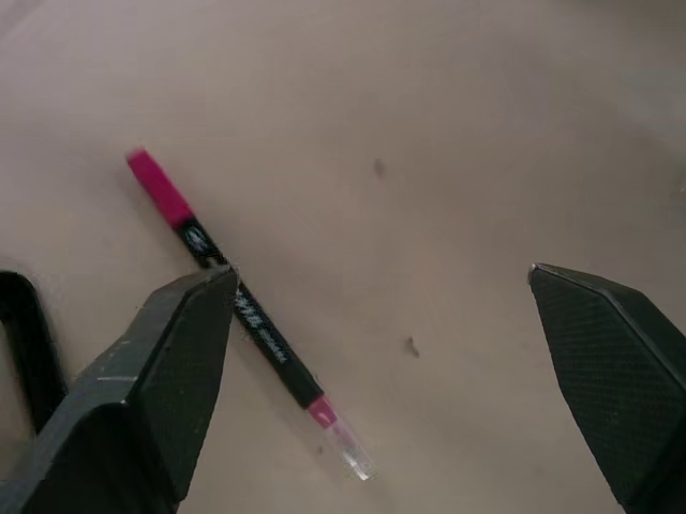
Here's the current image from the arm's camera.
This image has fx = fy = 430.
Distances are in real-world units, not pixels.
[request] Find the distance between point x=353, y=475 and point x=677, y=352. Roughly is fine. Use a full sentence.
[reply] Taking depth into account, point x=353, y=475 and point x=677, y=352 are 12 cm apart.
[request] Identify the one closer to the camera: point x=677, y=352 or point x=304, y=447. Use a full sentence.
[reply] Weighing point x=677, y=352 against point x=304, y=447 for camera distance, the nearer is point x=677, y=352.
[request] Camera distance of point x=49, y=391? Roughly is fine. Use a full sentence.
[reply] Seen from the camera, point x=49, y=391 lies at a depth of 13 cm.
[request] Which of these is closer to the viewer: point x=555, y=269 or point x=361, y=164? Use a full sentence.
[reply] Depth-wise, of point x=555, y=269 and point x=361, y=164, the nearer is point x=555, y=269.
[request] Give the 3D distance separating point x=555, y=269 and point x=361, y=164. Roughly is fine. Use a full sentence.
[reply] The vector from point x=555, y=269 to point x=361, y=164 has a length of 10 cm.
